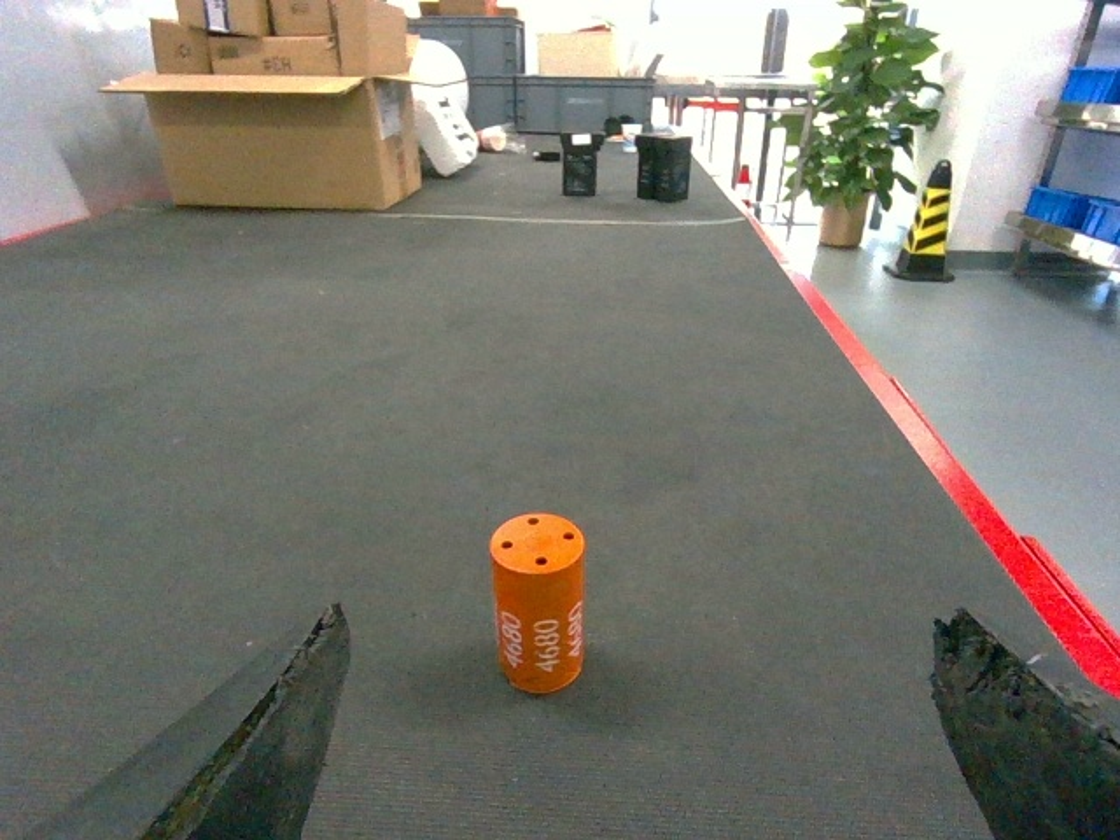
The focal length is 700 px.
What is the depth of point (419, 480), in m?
0.519
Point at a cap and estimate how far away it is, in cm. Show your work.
Location: (538, 541)
Edge pixels: (490, 543), (583, 543)
Apparent size = 583 - 490 = 93 px
Actual size ~ 4.3 cm
Distance from the camera = focal length * actual size / apparent size = 700 * 4.3 / 93 = 32.4 cm
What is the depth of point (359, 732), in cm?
32.3
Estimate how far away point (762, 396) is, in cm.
66.0
